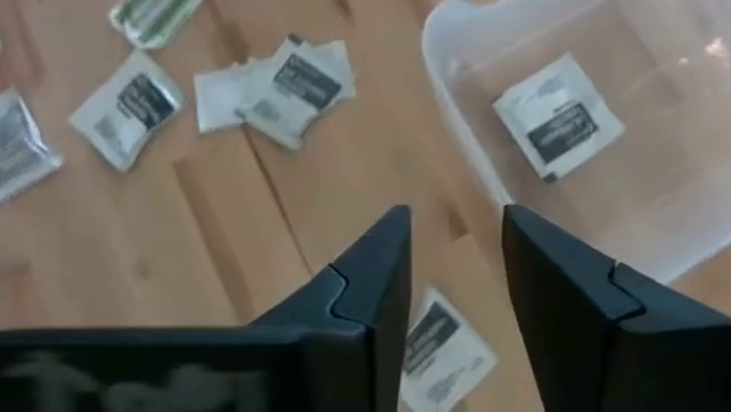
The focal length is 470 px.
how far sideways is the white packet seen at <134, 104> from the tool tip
176 millimeters left.
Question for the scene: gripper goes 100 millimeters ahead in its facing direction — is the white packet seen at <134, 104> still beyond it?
Yep.
